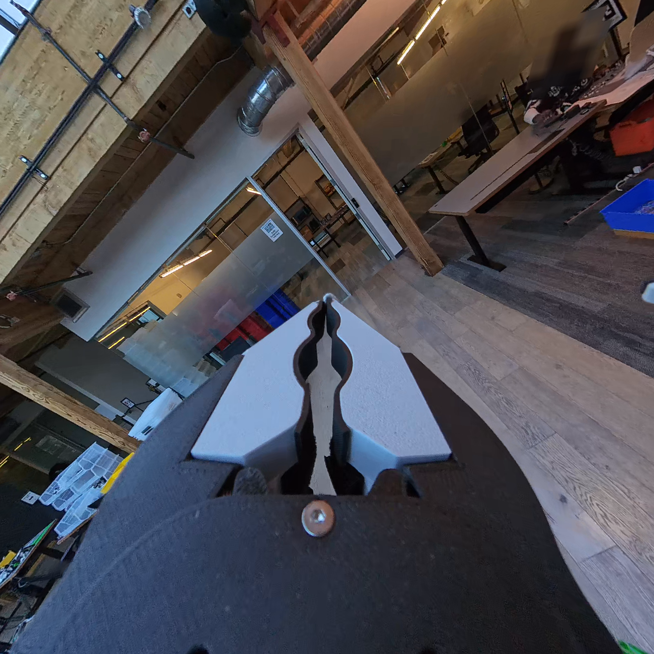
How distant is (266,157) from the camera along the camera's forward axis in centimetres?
381.5

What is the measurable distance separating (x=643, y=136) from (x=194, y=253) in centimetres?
520.3

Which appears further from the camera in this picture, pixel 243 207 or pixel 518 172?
pixel 243 207

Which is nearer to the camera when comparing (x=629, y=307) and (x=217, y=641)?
(x=217, y=641)

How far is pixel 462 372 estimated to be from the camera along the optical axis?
2.096m

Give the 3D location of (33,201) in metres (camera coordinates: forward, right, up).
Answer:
(2.679, -2.862, 1.222)

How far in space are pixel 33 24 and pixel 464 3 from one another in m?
4.531

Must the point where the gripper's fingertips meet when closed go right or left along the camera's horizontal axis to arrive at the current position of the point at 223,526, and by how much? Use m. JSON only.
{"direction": "left", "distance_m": 0.018}

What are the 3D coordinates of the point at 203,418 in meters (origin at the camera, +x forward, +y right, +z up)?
(0.073, -0.033, -0.024)

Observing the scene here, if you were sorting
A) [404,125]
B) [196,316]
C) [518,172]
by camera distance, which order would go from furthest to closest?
[196,316], [404,125], [518,172]

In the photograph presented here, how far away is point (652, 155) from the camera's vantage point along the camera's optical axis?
2333 millimetres

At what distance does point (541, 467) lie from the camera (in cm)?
137.9

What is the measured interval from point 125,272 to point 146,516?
530.9 cm

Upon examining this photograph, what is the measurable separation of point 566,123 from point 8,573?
845.7 centimetres

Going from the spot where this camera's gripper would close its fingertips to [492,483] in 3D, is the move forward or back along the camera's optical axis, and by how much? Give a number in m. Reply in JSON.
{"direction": "back", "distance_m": 0.094}

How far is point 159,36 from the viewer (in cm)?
228.5

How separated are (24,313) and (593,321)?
21.092 feet

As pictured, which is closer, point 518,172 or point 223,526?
point 223,526

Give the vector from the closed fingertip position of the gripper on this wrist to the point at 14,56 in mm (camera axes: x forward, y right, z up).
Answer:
(2108, -2575, 2213)

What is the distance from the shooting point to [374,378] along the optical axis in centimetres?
8.5

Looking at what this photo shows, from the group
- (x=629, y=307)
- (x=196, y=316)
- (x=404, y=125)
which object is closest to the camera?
(x=629, y=307)

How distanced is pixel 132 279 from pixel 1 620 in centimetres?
542.0

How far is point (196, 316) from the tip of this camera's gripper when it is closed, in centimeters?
505.2

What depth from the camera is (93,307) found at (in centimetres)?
444.7

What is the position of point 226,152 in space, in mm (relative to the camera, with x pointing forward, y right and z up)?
(3740, -1377, 2379)

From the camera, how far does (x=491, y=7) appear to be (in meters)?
3.458

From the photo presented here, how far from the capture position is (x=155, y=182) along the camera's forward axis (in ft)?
12.481
